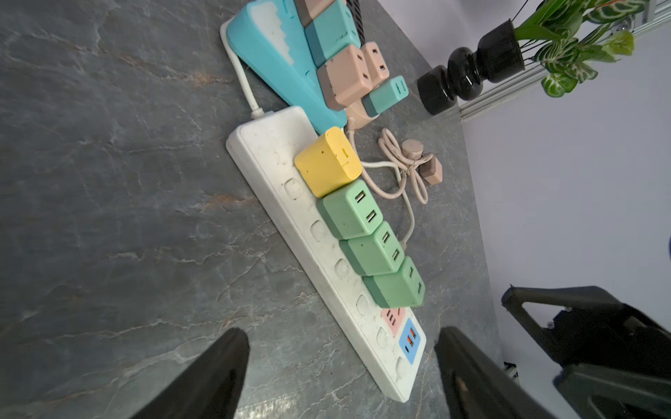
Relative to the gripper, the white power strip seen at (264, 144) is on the left.
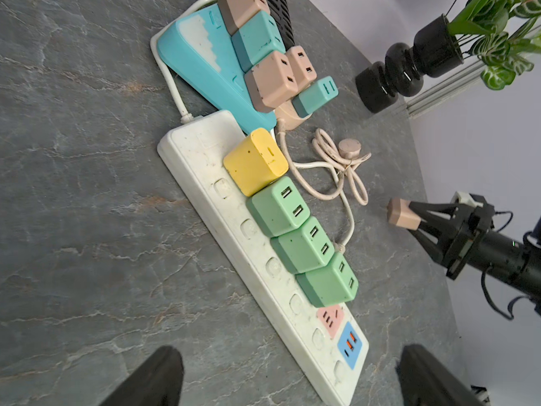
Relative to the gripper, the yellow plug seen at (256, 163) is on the left.
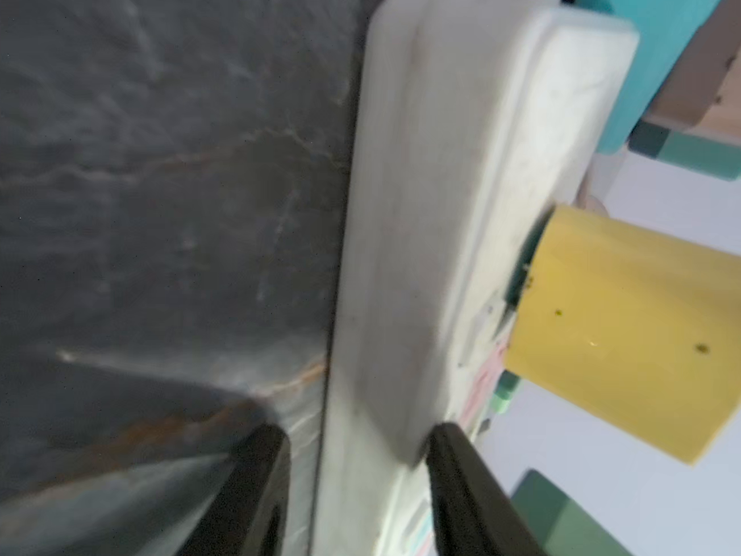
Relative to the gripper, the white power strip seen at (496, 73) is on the right.
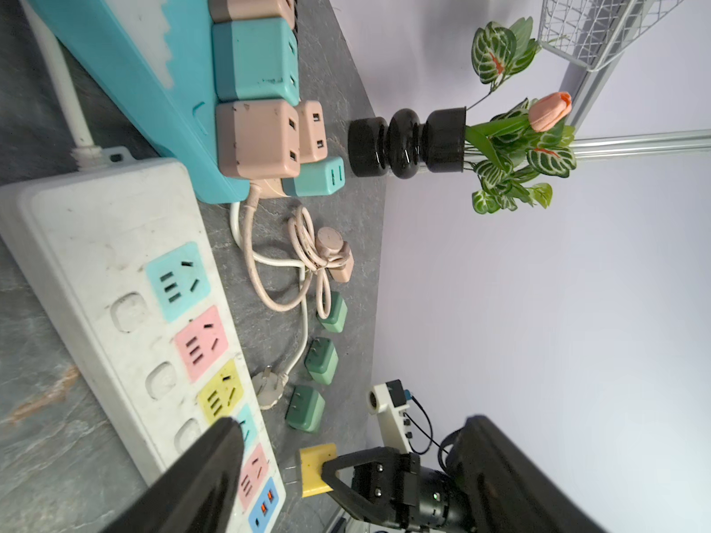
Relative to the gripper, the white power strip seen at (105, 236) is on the left.
